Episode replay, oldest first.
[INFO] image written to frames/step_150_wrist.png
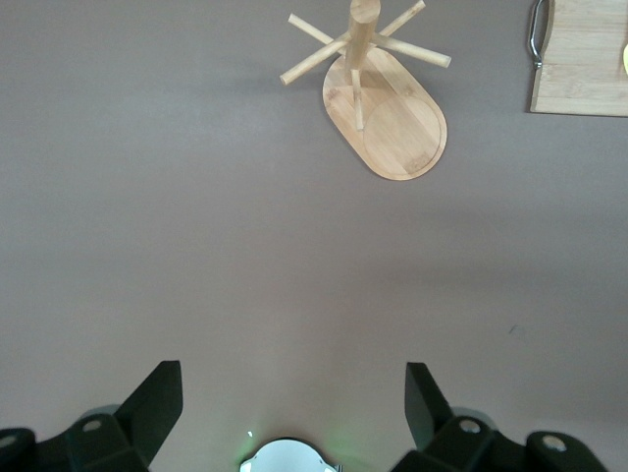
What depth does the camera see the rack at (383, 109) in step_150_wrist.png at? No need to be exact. 58 cm
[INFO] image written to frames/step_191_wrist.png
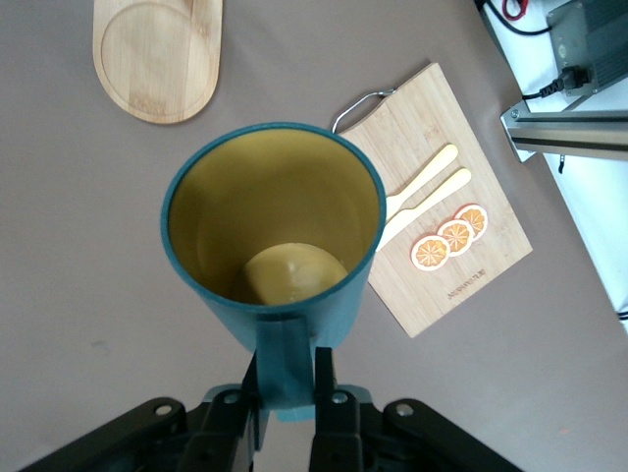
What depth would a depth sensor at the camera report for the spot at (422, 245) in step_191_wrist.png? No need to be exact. 56 cm
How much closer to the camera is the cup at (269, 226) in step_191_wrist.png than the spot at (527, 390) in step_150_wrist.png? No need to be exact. 47 cm
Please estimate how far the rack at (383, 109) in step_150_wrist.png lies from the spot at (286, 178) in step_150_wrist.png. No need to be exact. 19 cm
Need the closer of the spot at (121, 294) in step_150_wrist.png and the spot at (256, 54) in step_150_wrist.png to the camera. the spot at (256, 54) in step_150_wrist.png
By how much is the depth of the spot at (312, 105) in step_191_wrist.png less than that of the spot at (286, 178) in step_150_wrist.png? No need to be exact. 13 cm
